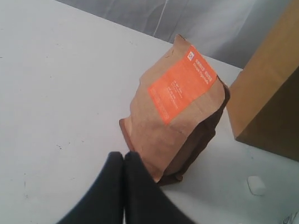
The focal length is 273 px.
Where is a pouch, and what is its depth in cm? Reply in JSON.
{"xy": [176, 112], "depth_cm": 33.1}
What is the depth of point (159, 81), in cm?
37.1
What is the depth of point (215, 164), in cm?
46.0
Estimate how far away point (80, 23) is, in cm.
68.4
